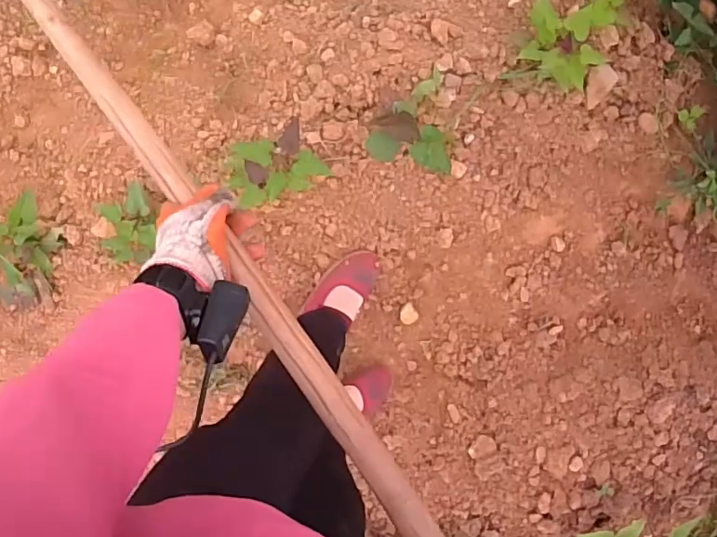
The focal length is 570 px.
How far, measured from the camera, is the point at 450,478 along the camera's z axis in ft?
3.642

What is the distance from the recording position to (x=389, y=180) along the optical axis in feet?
3.343

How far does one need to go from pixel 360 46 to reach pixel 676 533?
1.130 meters

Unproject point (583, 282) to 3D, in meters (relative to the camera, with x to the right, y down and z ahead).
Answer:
(0.468, 0.024, 1.108)

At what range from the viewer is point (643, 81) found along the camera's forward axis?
38.31 inches

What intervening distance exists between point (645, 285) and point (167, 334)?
1.019m

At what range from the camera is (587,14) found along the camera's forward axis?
33.65 inches

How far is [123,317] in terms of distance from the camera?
15.14 inches

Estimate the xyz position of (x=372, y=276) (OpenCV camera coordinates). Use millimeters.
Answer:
(28, 14, 1108)

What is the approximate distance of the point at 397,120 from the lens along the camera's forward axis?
2.946 feet

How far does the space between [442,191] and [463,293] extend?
20.8cm

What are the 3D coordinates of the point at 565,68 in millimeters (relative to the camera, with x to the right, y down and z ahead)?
(369, -329, 886)

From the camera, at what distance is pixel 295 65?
1001 millimetres

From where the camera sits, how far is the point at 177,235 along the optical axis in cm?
49.4

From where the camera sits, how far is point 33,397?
0.266m
